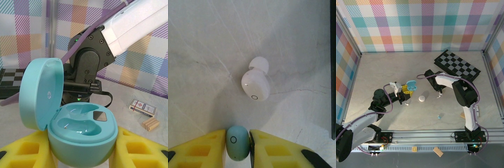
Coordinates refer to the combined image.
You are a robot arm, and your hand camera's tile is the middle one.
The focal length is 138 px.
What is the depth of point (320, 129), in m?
0.176
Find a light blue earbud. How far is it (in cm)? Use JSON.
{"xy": [237, 142], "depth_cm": 8.2}
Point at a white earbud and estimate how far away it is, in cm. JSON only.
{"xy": [255, 83], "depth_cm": 7.9}
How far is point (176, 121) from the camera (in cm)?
7.4
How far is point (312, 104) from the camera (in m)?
0.148
